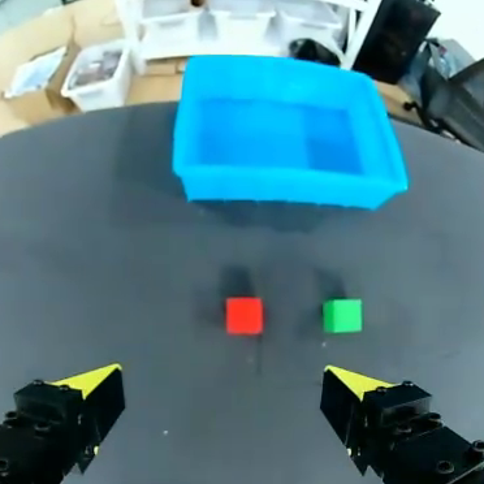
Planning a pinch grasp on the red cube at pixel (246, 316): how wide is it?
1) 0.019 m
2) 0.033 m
2
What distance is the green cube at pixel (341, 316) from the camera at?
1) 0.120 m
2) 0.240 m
2
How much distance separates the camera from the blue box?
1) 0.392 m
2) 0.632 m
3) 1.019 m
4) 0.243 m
4
